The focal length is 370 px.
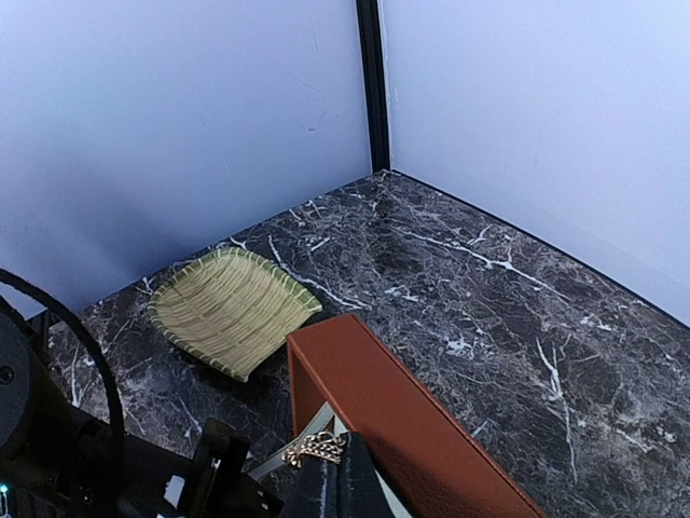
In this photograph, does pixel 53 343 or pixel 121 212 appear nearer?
pixel 53 343

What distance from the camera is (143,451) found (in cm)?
14.4

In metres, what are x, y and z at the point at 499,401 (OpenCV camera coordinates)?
(0.160, 0.138, 0.318)

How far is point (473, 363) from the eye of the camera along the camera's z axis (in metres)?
0.360

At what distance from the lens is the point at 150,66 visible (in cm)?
45.4

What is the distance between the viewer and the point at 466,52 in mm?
491

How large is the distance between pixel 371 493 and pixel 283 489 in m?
0.267

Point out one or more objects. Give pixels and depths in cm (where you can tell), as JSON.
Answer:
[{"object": "marble table", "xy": [518, 314], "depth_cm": 40.1}, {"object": "woven mat", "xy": [231, 309], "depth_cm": 45.8}, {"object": "gold chain", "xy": [314, 447]}]

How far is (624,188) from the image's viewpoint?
37.5 cm

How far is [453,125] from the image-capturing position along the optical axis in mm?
588

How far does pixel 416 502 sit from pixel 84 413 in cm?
16.0

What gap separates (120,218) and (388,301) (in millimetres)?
442

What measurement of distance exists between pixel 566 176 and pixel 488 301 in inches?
8.72

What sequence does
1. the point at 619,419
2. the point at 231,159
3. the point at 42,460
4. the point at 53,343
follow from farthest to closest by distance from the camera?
the point at 231,159
the point at 53,343
the point at 619,419
the point at 42,460

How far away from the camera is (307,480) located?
2.69 inches

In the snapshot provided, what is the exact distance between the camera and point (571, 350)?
1.137 ft

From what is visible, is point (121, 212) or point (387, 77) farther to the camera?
point (387, 77)

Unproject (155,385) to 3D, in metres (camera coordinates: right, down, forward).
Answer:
(-0.208, 0.146, 0.377)
